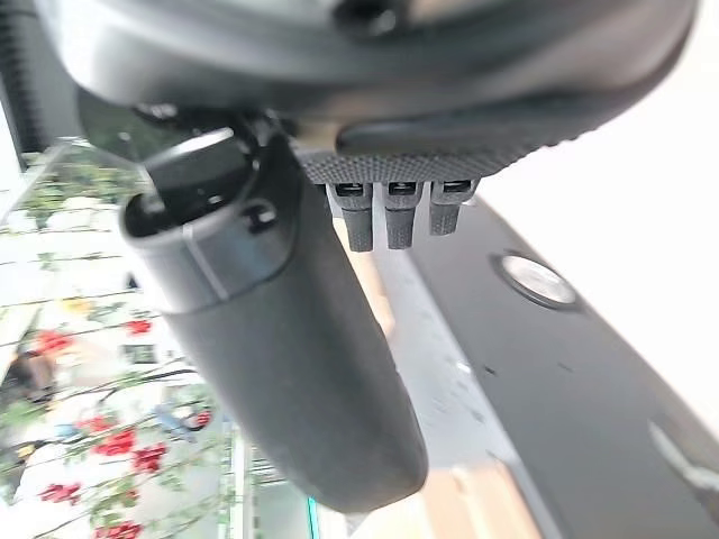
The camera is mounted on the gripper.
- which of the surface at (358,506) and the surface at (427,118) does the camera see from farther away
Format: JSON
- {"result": "surface at (358,506)"}
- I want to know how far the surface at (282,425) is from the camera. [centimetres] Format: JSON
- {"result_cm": 7.0}
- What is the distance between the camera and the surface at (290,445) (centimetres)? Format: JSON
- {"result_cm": 7.4}
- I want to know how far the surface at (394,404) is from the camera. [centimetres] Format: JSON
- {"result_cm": 8.2}
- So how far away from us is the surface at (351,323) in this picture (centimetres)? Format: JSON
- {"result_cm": 7.0}
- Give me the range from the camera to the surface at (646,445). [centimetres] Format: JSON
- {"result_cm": 46.2}
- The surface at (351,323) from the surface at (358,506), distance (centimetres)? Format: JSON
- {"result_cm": 5.3}
